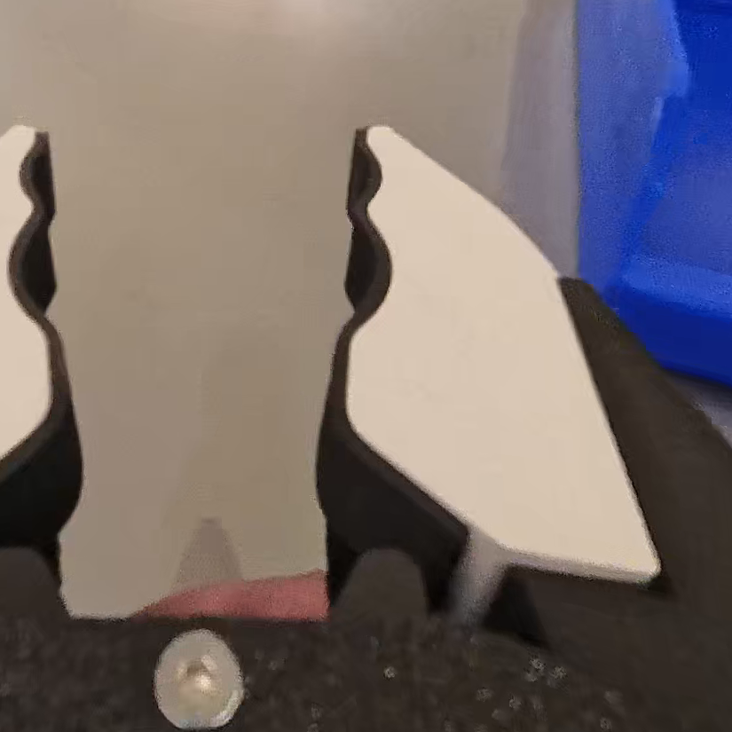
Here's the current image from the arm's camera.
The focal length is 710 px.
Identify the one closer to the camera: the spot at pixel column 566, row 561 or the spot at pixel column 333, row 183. The spot at pixel column 566, row 561, I think.
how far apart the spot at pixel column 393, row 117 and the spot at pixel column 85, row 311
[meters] Roughly 0.163 m in a straight line.
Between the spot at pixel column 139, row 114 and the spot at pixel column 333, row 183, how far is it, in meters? About 0.092 m, straight-line.
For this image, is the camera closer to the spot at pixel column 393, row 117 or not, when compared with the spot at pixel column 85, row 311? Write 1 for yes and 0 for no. 0
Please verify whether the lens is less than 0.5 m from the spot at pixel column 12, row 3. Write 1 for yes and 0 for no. 1
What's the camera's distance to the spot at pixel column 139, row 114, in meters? Estimated at 0.286 m.
